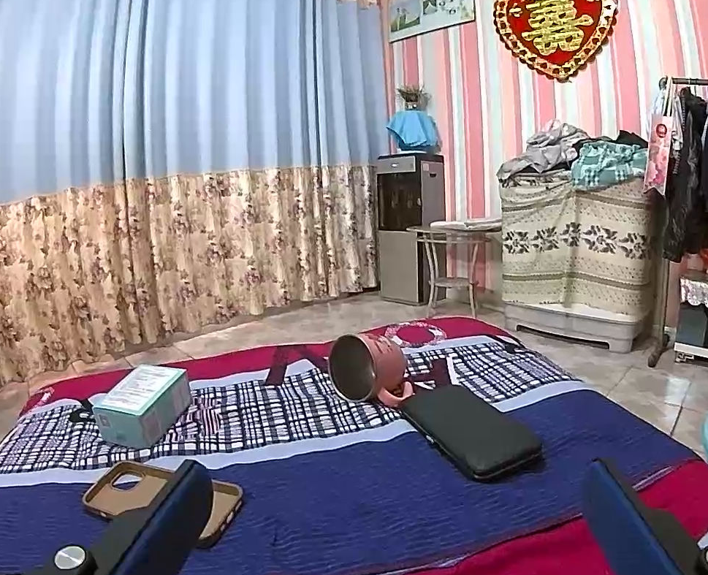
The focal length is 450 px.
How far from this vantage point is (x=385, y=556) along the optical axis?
271 millimetres

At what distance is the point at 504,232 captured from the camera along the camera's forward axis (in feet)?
7.601

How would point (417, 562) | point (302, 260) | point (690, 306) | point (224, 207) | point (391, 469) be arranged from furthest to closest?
point (302, 260), point (224, 207), point (690, 306), point (391, 469), point (417, 562)

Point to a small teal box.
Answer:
(142, 403)

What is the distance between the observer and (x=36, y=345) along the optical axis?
1.950 metres

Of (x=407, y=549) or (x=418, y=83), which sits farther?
(x=418, y=83)

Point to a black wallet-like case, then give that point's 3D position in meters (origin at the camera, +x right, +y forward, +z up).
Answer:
(470, 434), at (0.108, 0.398, -0.137)

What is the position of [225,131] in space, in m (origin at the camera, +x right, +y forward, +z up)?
(-0.788, 2.569, 0.955)

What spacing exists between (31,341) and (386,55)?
3137 millimetres

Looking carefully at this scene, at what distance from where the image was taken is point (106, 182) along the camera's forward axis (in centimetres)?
213.2

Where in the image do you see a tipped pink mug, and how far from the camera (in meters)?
(364, 368), 0.500 meters

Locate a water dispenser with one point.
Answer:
[408,224]

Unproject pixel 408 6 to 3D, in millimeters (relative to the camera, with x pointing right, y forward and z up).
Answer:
(362, 3001, 2199)

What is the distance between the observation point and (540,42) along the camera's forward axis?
2352 millimetres

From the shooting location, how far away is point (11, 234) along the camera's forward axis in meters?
1.808

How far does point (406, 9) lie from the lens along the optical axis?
3017 mm

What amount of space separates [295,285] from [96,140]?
5.296 feet

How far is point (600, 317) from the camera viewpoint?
194.2cm

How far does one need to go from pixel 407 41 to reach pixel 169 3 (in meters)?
1.772

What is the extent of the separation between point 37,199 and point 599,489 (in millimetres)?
2525

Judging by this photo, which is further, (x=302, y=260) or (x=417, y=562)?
(x=302, y=260)

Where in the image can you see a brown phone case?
(128, 494)
